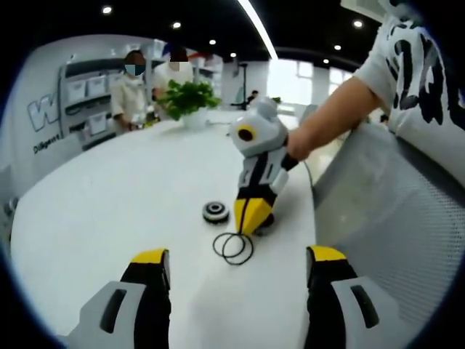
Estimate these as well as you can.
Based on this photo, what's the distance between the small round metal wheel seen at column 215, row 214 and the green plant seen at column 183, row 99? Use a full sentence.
A straight line from the small round metal wheel seen at column 215, row 214 to the green plant seen at column 183, row 99 would be 72.5 centimeters long.
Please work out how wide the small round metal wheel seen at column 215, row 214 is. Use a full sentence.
The real width of the small round metal wheel seen at column 215, row 214 is roughly 4.0 centimeters.
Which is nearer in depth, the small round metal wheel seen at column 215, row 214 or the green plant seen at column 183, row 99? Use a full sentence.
For the small round metal wheel seen at column 215, row 214 versus the green plant seen at column 183, row 99, closer to the camera is the small round metal wheel.
